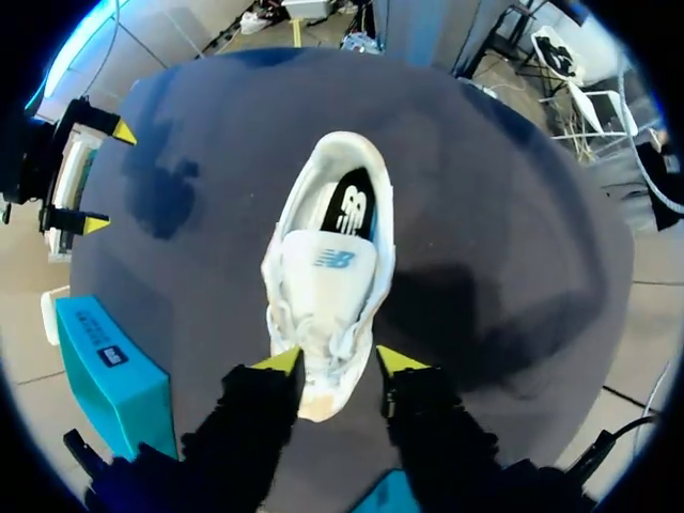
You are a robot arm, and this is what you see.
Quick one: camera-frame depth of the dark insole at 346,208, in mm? 214
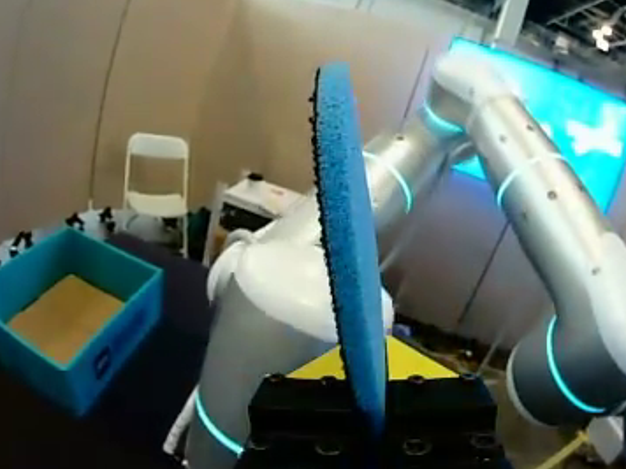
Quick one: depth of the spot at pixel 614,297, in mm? 238
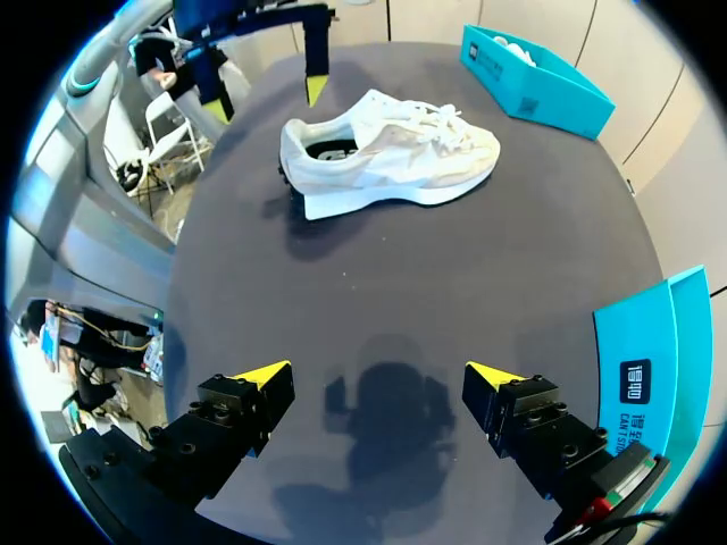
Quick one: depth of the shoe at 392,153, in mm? 215
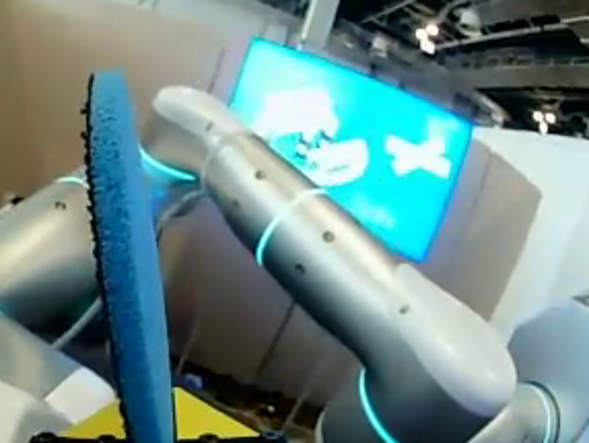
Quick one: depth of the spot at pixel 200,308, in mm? 2312
